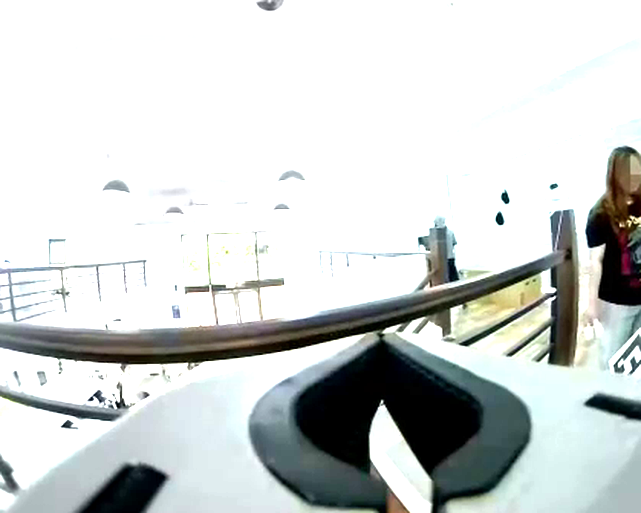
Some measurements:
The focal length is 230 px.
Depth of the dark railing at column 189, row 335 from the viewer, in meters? 0.52
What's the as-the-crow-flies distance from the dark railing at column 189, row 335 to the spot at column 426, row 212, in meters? 4.25
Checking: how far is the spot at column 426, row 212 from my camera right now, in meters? 3.97
